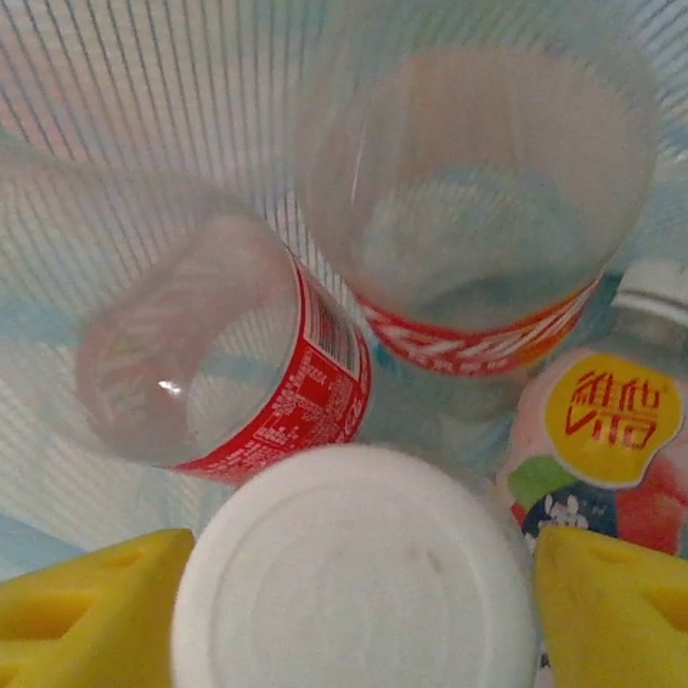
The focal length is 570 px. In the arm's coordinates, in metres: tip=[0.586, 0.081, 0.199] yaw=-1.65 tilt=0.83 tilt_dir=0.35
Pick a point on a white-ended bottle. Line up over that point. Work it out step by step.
White-ended bottle: at (356, 575)
Where the gripper would land: (364, 558)
Offset right in the picture ≈ 0.007 m
Offset up in the picture ≈ 0.000 m
Picture right, in the arm's axes = (cos(yaw), sin(yaw)) = (cos(-1.65), sin(-1.65)) = (-0.079, -0.997)
Picture up, in the arm's axes = (-sin(yaw), cos(yaw)) = (0.997, -0.079)
Move = offset right · picture right + offset up · picture up = 0.007 · (-0.079, -0.997) + 0.000 · (0.997, -0.079) = (-0.001, -0.007) m
New position = tip + move = (0.586, 0.081) + (-0.001, -0.007) = (0.585, 0.074) m
Distance to move = √((-0.001)² + (-0.007)²) = 0.007 m
Lined up before moving (within 0.02 m)? 0.007 < 0.02, so yes
